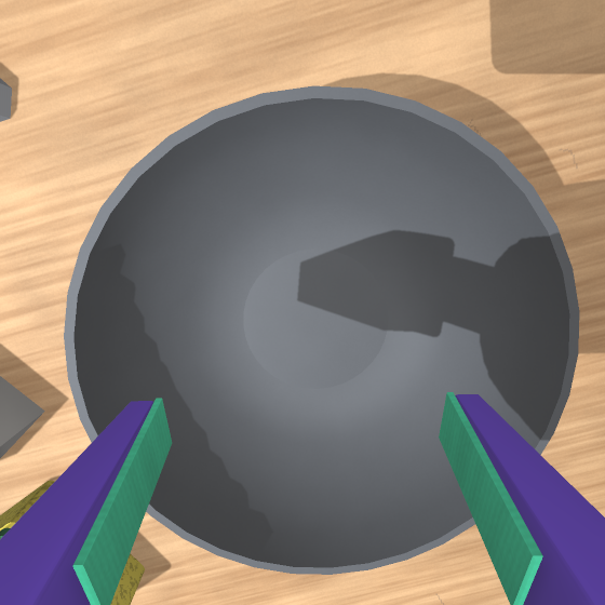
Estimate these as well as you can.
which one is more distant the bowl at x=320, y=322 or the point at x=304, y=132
The bowl at x=320, y=322
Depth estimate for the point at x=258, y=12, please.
0.148 meters
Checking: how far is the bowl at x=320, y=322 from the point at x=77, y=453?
0.134 meters
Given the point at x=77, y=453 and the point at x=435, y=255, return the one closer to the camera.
The point at x=435, y=255
